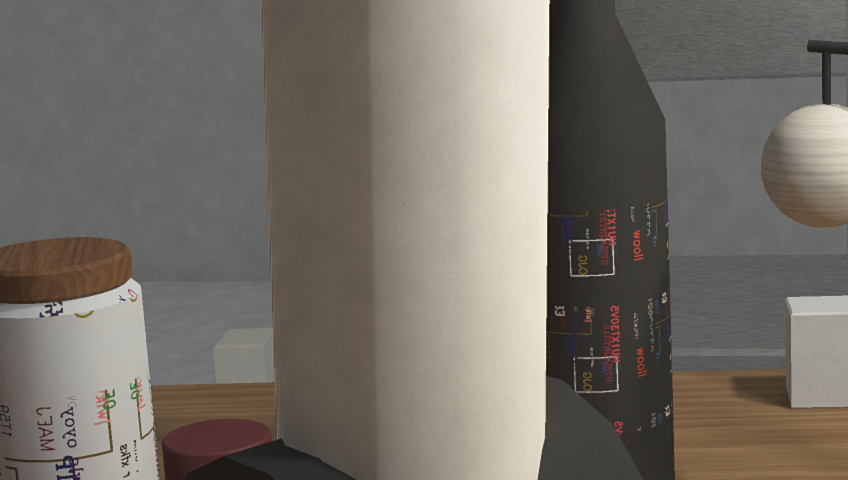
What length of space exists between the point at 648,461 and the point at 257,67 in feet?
10.555

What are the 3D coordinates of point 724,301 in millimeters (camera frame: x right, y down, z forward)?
(331, 68, 1845)

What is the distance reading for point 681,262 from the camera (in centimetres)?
203.6

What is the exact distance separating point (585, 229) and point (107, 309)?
0.728ft

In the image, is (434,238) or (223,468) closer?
(434,238)

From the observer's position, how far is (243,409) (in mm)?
1007

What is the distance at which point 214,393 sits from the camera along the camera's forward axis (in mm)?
1043

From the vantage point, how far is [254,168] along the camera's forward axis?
4.006 meters

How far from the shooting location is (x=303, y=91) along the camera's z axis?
44.1 centimetres

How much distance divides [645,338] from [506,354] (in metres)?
0.350

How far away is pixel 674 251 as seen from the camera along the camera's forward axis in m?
3.831

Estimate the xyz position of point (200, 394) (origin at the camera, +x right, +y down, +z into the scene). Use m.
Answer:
(-0.139, 0.096, 1.042)

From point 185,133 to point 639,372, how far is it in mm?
3309

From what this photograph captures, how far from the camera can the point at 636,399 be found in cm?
80.3

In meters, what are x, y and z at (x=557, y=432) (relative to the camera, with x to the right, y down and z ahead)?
(0.040, 0.058, 0.501)

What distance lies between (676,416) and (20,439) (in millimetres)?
382

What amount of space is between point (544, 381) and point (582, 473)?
0.099ft

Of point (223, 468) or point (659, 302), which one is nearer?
point (223, 468)

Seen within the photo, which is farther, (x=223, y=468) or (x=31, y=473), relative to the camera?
(x=31, y=473)

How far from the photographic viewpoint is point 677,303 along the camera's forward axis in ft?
6.063

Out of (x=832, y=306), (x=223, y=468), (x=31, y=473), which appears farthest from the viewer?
(x=832, y=306)

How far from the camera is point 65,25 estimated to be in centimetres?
403.0

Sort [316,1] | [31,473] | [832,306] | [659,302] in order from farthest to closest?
1. [832,306]
2. [659,302]
3. [31,473]
4. [316,1]
